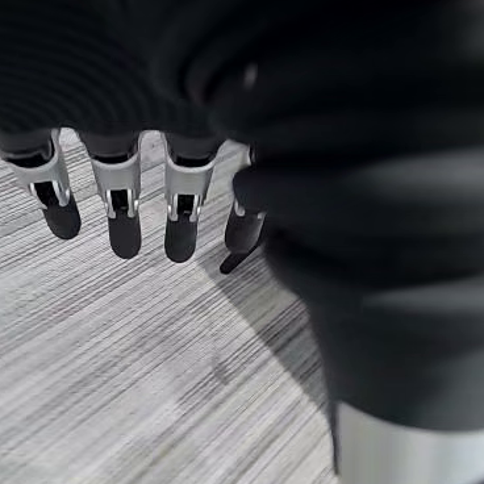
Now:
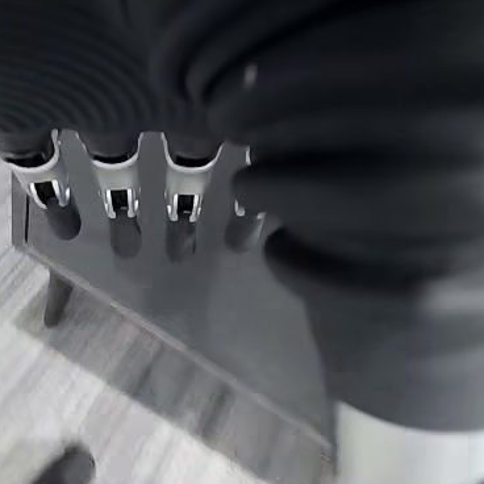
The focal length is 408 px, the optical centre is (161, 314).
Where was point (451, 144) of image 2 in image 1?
on the gripper
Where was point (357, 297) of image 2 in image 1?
on the gripper
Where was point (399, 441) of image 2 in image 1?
on the gripper
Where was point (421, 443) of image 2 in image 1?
on the gripper
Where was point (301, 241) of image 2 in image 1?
on the gripper
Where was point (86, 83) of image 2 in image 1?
on the gripper
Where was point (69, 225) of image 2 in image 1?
on the gripper
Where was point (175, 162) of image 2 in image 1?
on the gripper
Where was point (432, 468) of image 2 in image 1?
on the gripper
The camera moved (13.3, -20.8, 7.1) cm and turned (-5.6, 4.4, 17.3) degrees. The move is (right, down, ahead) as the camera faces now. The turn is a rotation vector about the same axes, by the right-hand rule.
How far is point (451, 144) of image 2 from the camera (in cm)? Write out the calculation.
In image 1: it moves with the camera, so can't triangulate
Estimated depth ≈ 5.0 cm
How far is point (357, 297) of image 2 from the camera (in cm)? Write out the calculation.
In image 1: it moves with the camera, so can't triangulate
Estimated depth ≈ 7.2 cm
